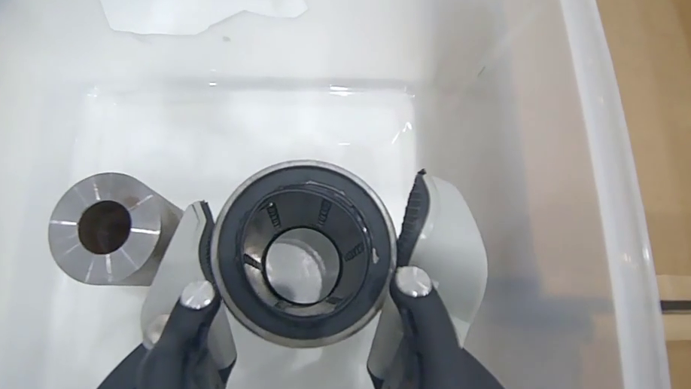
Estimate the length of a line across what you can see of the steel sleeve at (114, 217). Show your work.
Real size ≈ 3.8 cm
Opposite edges: (85, 283), (133, 178)
Size in pixels = √((133 − 85)² + (283 − 178)²) = 115 px
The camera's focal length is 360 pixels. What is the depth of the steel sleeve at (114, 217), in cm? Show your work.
Distance from the camera = focal length × real size ÷ size in pixels = 360 × 3.8 ÷ 115 = 11.9 cm
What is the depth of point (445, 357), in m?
0.07
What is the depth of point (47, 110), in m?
0.17
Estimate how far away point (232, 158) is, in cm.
18.0
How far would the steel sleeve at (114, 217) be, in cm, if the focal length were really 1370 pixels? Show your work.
Distance from the camera = focal length × real size ÷ size in pixels = 1370 × 3.8 ÷ 115 = 45.3 cm
